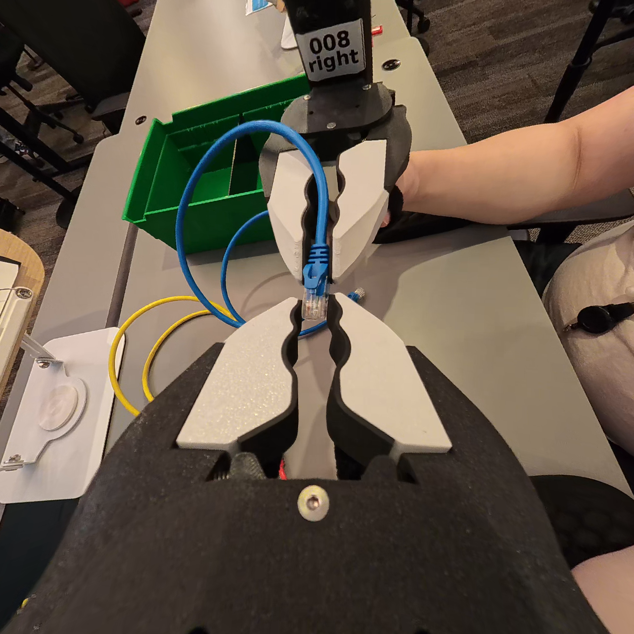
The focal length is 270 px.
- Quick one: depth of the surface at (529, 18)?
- about 150.1 cm
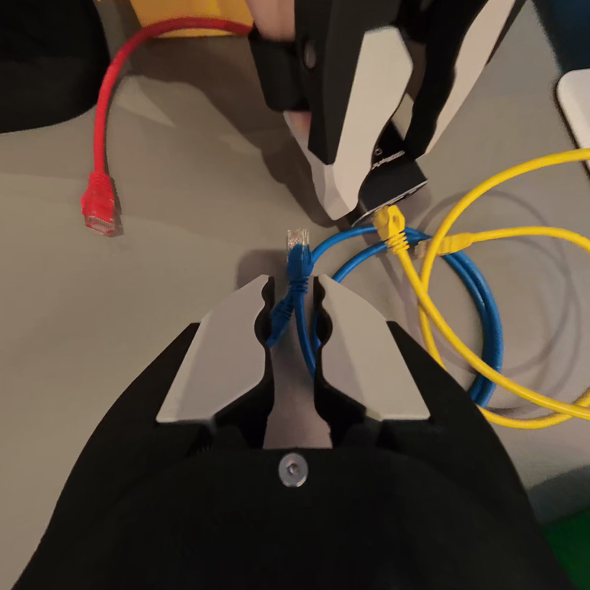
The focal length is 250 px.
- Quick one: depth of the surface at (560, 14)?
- about 25.1 cm
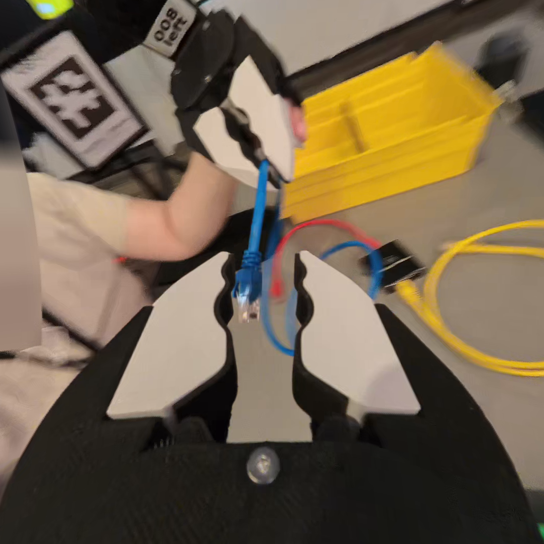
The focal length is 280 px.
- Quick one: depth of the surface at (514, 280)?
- about 32.0 cm
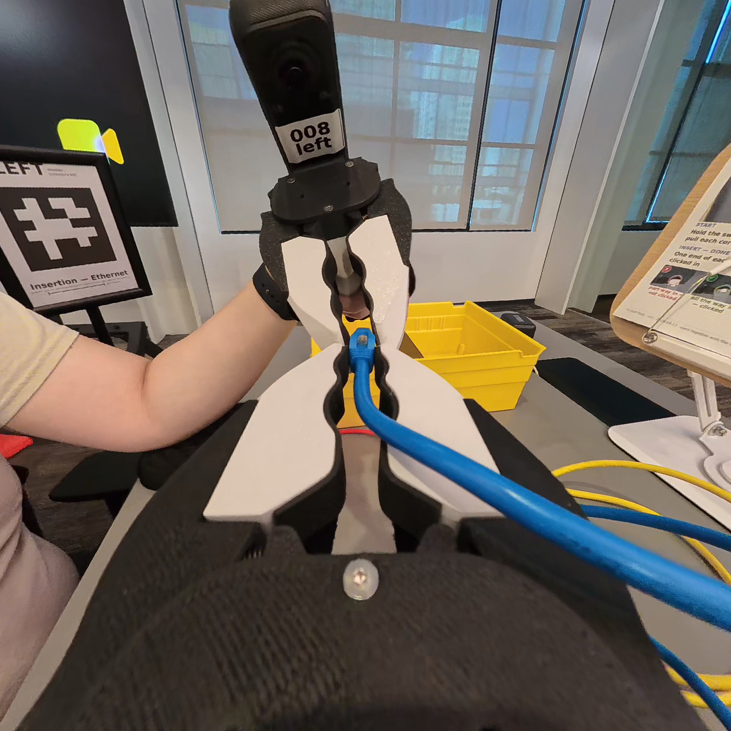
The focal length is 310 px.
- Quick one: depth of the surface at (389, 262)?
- about 16.9 cm
